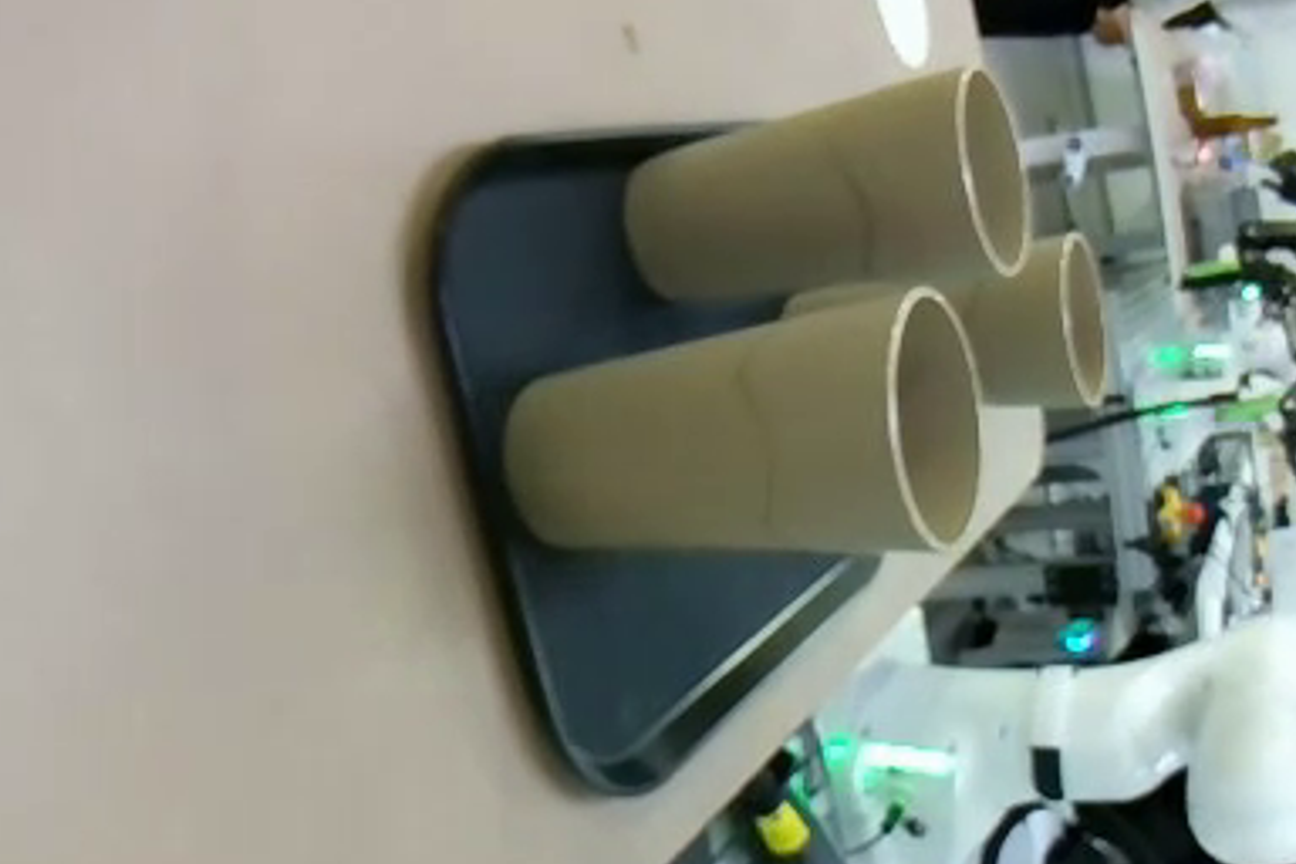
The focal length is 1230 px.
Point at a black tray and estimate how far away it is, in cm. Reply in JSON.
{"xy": [642, 642], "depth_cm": 51.6}
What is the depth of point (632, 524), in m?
0.42
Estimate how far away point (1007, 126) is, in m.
0.49
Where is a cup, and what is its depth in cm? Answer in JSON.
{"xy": [892, 180], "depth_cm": 44.1}
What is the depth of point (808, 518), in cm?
38.6
